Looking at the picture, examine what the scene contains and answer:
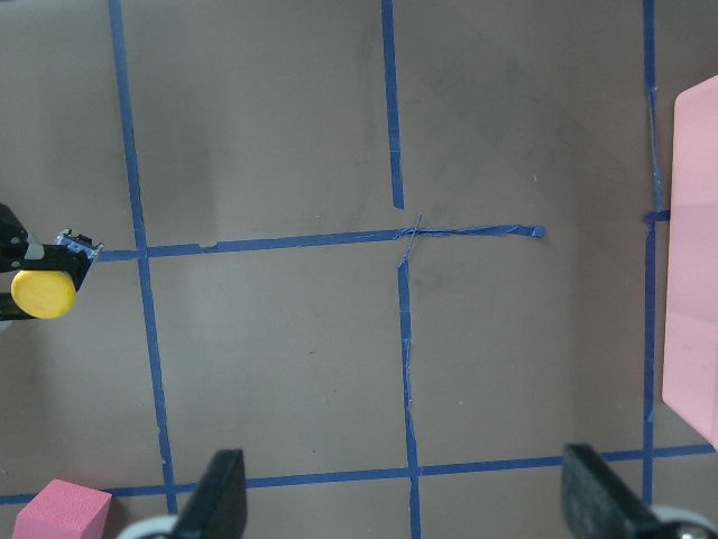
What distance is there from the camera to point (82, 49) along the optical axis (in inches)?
18.08

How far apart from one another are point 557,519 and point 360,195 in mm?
378

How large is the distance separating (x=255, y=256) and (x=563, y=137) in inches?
11.94

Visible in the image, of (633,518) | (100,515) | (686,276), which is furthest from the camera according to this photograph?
(100,515)

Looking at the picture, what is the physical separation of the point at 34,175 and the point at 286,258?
0.791ft

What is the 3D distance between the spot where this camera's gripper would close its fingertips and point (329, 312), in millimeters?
336

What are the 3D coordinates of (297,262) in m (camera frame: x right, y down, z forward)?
(-0.059, -0.009, 0.486)

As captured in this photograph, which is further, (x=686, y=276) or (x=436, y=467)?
(x=436, y=467)

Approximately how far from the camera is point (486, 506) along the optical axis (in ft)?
1.711

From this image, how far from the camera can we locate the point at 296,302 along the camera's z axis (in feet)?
1.613

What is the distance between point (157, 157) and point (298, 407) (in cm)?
26.7

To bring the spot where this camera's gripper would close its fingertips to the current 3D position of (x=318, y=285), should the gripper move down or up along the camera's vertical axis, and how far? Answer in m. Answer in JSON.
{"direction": "up", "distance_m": 0.044}

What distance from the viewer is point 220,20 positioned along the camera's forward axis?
1.500ft

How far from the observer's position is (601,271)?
491 millimetres

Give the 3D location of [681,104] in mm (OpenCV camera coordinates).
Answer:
(284, -147, 459)

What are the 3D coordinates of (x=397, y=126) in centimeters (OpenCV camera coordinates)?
(3.3, -13.1, 47.1)

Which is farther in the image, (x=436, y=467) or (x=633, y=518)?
(x=436, y=467)

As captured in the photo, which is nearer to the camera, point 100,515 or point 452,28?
point 452,28

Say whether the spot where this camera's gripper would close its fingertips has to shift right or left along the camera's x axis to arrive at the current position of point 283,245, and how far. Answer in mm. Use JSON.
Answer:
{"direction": "left", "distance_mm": 84}

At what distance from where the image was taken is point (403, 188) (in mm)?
479

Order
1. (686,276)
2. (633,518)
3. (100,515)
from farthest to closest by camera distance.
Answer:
(100,515) > (686,276) > (633,518)

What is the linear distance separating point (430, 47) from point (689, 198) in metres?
0.262

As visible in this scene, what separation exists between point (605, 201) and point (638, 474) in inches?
10.81

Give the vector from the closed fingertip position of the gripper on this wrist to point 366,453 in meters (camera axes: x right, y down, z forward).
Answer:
(-0.007, 0.121, 0.352)

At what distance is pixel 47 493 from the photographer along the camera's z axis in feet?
1.609

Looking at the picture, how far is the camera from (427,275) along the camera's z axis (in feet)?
1.606

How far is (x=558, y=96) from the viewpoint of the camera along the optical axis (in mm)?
469
